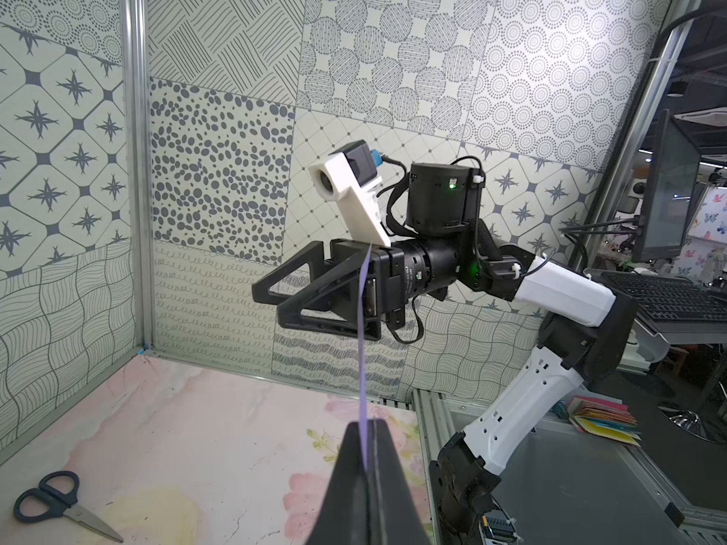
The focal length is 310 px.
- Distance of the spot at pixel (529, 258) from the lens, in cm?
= 34.8
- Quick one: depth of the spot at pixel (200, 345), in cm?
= 85.2
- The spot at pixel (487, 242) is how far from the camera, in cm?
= 31.8
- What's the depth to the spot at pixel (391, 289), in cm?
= 25.2
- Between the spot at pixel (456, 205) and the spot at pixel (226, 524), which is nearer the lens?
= spot at pixel (456, 205)
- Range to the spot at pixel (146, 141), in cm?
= 68.9
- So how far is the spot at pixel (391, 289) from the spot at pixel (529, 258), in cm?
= 19.4
